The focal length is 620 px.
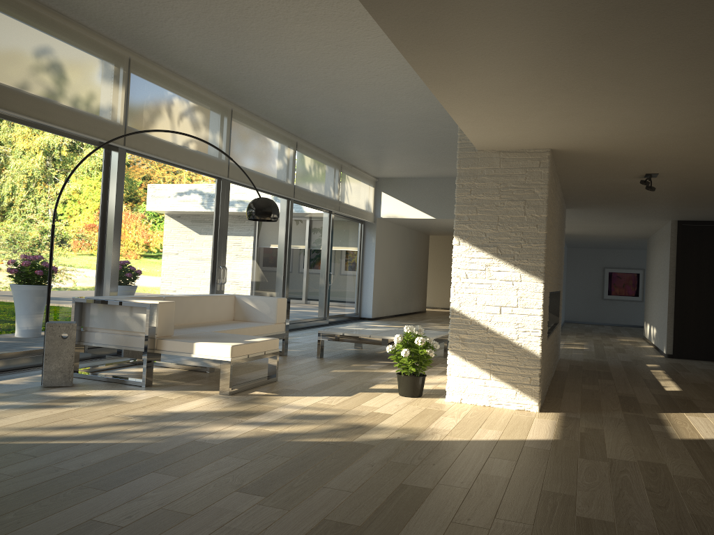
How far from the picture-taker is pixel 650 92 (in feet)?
10.4

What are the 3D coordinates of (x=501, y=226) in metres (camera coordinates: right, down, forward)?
(1.10, -0.25, 4.68)

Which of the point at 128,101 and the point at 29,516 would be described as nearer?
the point at 29,516

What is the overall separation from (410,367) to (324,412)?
3.11 ft

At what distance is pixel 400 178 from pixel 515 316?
8.71m

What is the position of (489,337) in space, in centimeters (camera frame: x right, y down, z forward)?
(100, 59, 470)

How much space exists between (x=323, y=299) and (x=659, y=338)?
219 inches

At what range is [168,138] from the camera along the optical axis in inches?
264

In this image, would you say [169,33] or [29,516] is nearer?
[29,516]

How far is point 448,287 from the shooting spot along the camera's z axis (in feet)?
65.5

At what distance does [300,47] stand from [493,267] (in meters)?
2.81

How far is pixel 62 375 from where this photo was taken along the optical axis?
4.58 metres

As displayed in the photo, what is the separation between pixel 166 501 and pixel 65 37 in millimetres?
4459

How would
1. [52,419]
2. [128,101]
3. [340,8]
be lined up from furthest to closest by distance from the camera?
[128,101] → [340,8] → [52,419]

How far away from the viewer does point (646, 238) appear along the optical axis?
12.1 meters

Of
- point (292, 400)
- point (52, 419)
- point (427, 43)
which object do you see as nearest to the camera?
point (427, 43)

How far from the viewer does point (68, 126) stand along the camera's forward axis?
5430 millimetres

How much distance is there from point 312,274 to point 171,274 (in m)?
3.98

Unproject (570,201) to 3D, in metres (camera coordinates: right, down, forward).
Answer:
(2.55, -0.69, 7.39)

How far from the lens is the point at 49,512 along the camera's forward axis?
229 centimetres

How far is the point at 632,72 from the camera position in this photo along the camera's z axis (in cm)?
289

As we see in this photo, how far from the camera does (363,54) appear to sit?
591cm

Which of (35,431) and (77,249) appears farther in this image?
(77,249)
